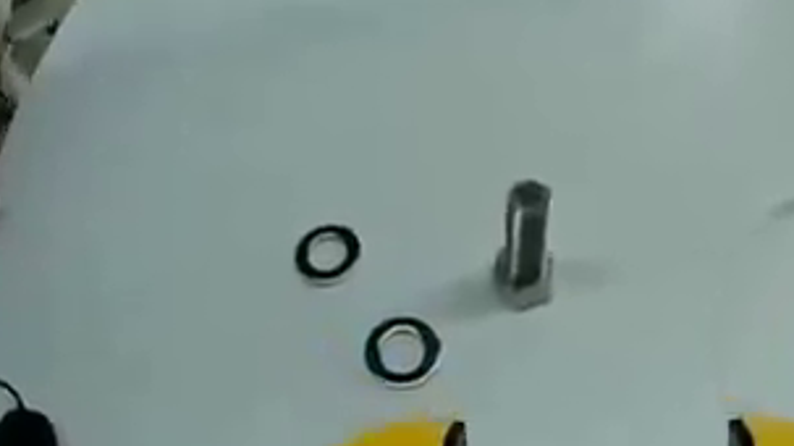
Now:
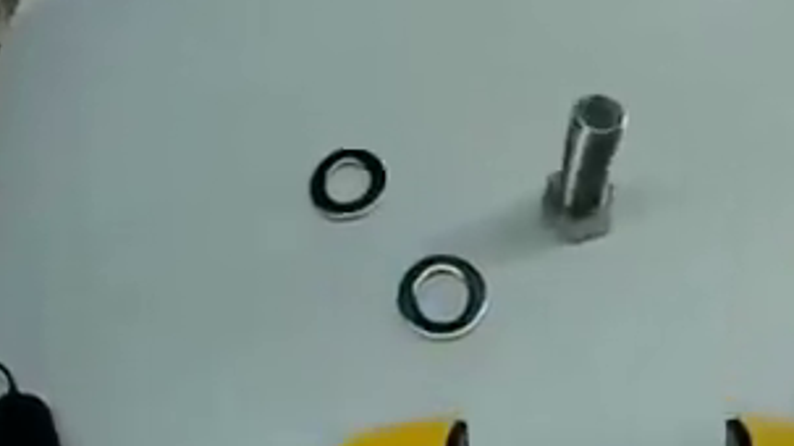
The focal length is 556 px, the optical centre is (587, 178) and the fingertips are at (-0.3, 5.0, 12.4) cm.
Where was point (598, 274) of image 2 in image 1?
[545, 336]
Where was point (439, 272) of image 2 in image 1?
[400, 332]
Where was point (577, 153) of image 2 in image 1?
[516, 231]
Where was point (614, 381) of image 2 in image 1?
[556, 429]
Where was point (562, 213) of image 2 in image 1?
[507, 284]
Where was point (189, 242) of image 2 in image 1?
[185, 299]
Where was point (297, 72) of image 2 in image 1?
[285, 154]
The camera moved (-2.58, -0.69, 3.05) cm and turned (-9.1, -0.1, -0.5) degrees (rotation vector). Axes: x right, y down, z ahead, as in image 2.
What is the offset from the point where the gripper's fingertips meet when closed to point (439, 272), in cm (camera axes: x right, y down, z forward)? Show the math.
Match in image 1: (400, 332)
Lens distortion: too large to triangulate
Estimated depth ≈ 22.0 cm
Right of the camera ≈ -6.1 cm
Down from the camera ≈ 3.9 cm
From the fingertips = (right, down, depth) − fingertips = (-6.1, 3.9, 22.0) − (-0.3, 5.0, 12.4) = (-5.8, -1.1, 9.6) cm
If I closed now, would that point be between the fingertips? no
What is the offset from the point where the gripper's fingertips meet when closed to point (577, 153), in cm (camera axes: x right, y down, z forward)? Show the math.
Match in image 1: (516, 231)
Lens distortion: small
With the camera's turn undone = (516, 231) rotated by (9.1, 0.1, 0.5) degrees = (517, 142)
Disparity in x = 517 − 577 = -60 px
Pixels from centre = 517 − 587 = -70 px
Depth = (focal length × move right − pixels from centre × move ahead) / disparity = (556 × (-2.58) − (-70) × 3.05) / (-60) = (-1434.48 − (-213.5)) / (-60) = -1220.98 / (-60) = 20.3 cm
Right of the camera = (x − centre x) × depth / focal length = (577 − 587) × 20.3 / 556 = -0.4 cm
Down from the camera = (y − centre y) × depth / focal length = (153 − 178) × 20.3 / 556 = -0.9 cm
From the fingertips = (right, down, depth) − fingertips = (-0.4, -0.9, 20.3) − (-0.3, 5.0, 12.4) = (-0.1, -5.9, 7.9) cm
If I closed now, would that point be between the fingertips? no
